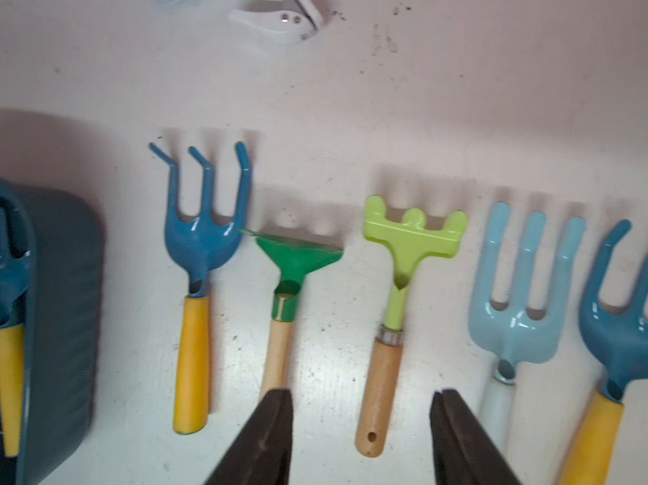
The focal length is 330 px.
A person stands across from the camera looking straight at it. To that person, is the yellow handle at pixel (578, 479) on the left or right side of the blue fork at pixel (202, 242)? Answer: left
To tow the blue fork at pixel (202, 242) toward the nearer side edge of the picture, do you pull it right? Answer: no
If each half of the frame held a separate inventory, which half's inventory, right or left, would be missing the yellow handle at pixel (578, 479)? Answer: left
